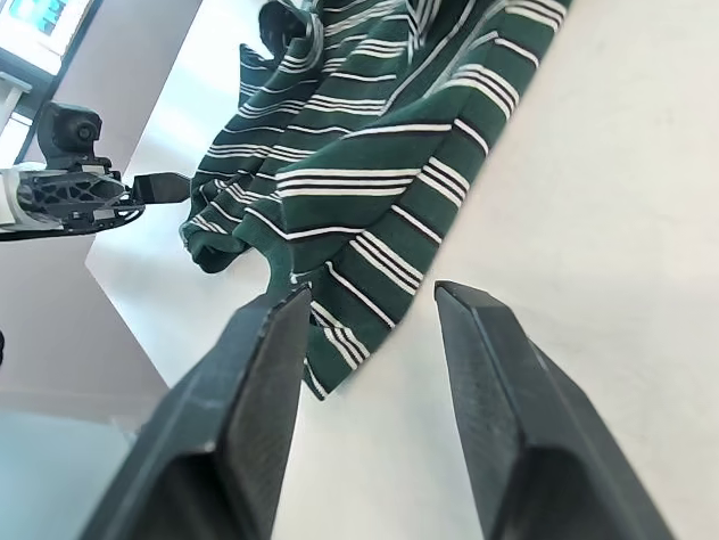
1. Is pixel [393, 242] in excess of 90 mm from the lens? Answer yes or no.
Yes
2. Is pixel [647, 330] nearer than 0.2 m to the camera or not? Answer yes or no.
Yes
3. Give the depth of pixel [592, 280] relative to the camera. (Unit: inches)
4.5
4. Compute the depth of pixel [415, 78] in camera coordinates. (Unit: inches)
8.1
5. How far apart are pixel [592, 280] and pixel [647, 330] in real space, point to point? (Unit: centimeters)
2.1
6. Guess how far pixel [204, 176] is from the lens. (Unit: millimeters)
318
